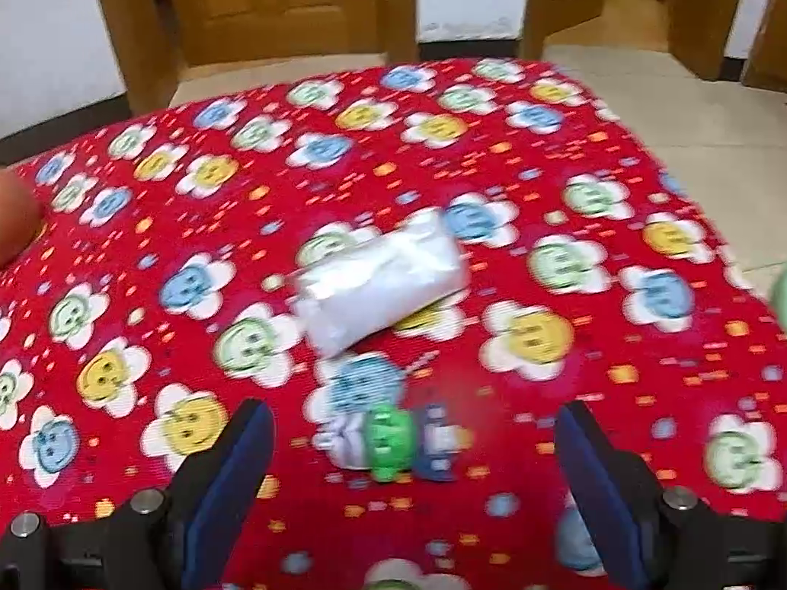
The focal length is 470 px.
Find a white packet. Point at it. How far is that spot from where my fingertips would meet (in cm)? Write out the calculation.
Where the fingertips would meet: at (418, 405), depth ~ 13.1 cm
White packet: at (376, 282), depth ~ 17.5 cm
Forward = object depth - fingertip depth = 17.5 - 13.1 = 4.4 cm
Right of the fingertips ~ -1.6 cm
Down from the fingertips ~ -3.5 cm
Straight-line distance = sqrt(forward**2 + right**2 + down**2) = sqrt(4.4**2 + (-1.6)**2 + (-3.5)**2) = 5.8 cm
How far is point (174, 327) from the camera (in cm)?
19.3
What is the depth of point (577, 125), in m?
0.30
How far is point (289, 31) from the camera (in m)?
1.47
